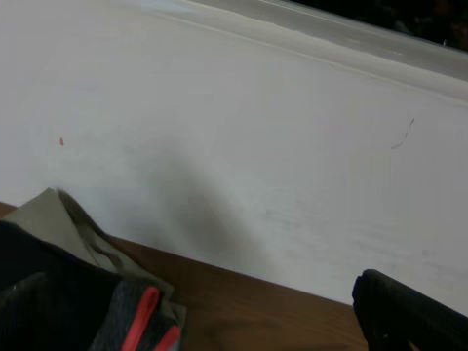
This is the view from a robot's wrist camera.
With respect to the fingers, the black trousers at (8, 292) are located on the left.
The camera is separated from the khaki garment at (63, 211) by 0.40 meters.
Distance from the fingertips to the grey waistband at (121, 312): 0.26 meters.
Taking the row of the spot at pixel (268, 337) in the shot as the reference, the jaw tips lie above it.
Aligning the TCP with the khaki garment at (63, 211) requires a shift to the left.
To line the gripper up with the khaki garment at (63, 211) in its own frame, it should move 0.18 meters to the left and 0.14 meters down.
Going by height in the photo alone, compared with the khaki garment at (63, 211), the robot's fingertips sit lower.
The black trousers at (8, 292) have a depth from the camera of 0.08 meters.
